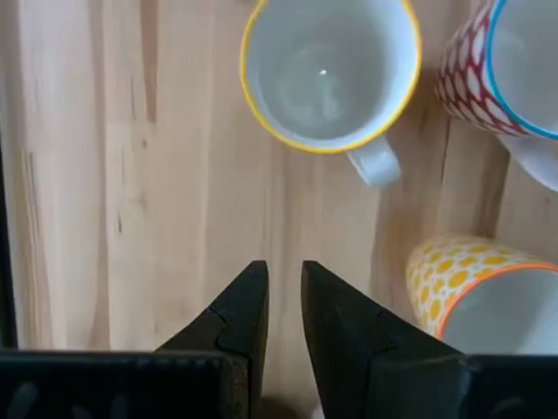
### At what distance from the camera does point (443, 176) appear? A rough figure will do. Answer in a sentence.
Point (443, 176) has a depth from the camera of 288 mm.

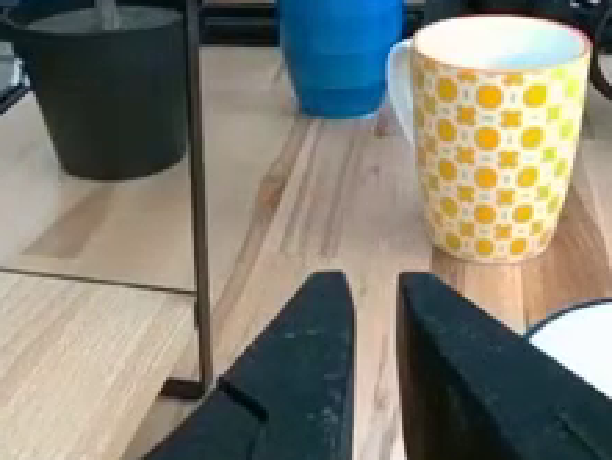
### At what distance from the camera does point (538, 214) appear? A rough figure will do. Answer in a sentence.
Point (538, 214) has a depth from the camera of 439 mm.

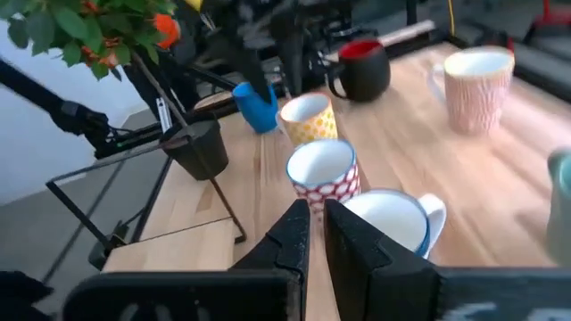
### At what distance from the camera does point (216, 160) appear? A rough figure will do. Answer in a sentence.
Point (216, 160) has a depth from the camera of 565 mm.

